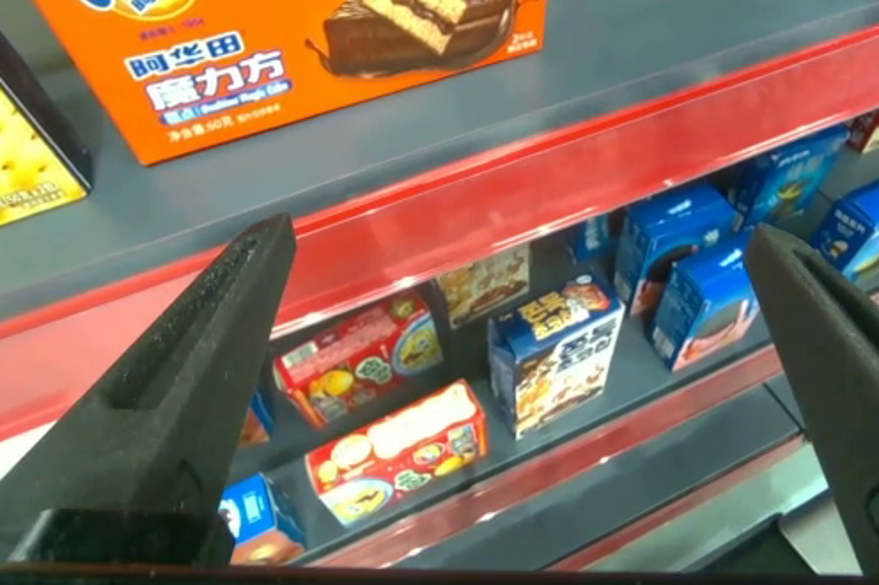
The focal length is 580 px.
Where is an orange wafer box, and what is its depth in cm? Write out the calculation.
Position in the image: (287, 27)
Edges: (70, 55), (521, 55)
Size in the image = 521 − 70 = 451 px
Actual size ≈ 15.9 cm
Distance = focal length × actual size / size in the image = 580 × 15.9 / 451 = 20.4 cm
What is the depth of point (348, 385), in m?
0.52
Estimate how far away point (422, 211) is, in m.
0.20
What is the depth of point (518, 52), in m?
0.24
